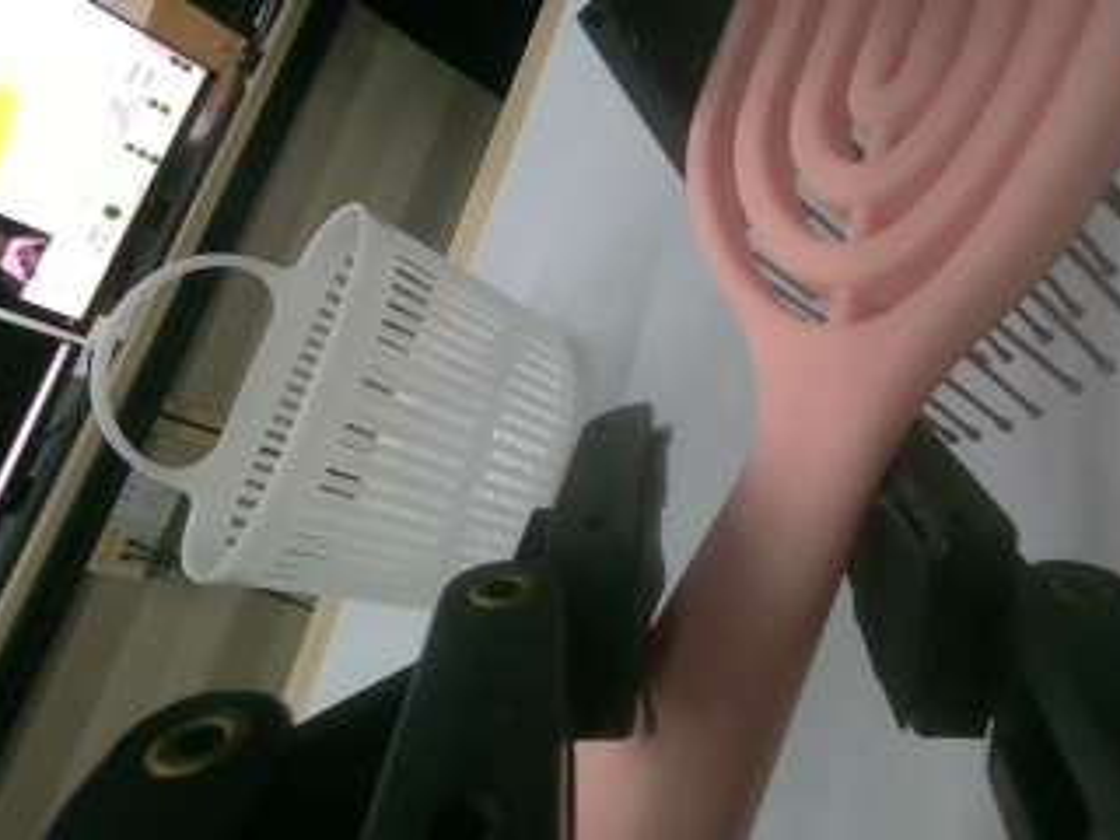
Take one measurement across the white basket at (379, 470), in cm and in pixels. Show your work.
Real size ≈ 13.7 cm
Opposite edges: (189, 500), (513, 305)
Apparent size = √((513 − 189)² + (500 − 305)²) = 378 px
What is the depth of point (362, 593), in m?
0.263
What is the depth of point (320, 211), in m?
1.426
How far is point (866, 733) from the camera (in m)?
0.164
